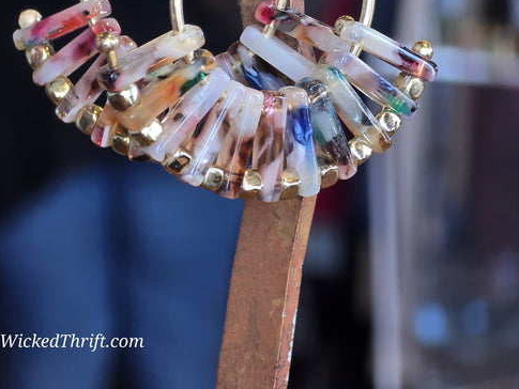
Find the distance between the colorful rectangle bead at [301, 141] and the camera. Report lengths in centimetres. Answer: 21.4 centimetres
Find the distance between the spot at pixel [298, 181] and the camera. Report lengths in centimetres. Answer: 21.3 centimetres
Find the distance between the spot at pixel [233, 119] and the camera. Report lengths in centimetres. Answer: 21.4 centimetres
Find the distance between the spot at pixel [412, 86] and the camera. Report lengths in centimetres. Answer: 22.3 centimetres
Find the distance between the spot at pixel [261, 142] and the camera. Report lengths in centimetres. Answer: 21.4 centimetres
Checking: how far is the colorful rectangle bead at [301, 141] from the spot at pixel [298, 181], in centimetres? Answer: 0.7 centimetres
